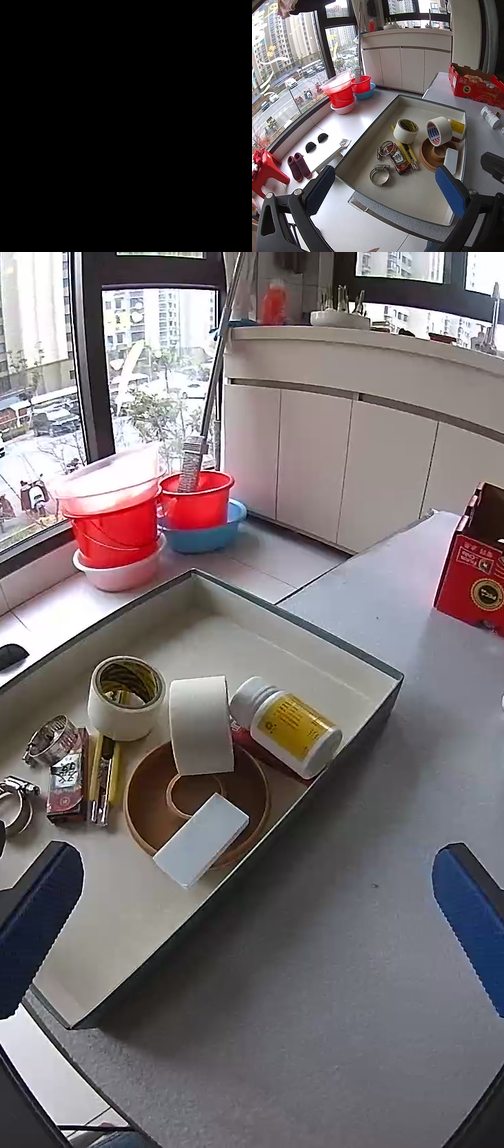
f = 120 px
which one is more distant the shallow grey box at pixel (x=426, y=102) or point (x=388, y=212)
The shallow grey box at pixel (x=426, y=102), by depth.

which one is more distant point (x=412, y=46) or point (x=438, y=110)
Point (x=412, y=46), by depth.

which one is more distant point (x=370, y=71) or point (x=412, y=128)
Point (x=370, y=71), by depth.

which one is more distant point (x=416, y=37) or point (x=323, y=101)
Point (x=323, y=101), by depth.

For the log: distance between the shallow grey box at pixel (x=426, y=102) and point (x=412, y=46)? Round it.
I get 1.10 m.

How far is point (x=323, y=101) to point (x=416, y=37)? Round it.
1.28 m or so.

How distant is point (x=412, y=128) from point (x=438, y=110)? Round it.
My estimate is 0.12 m.

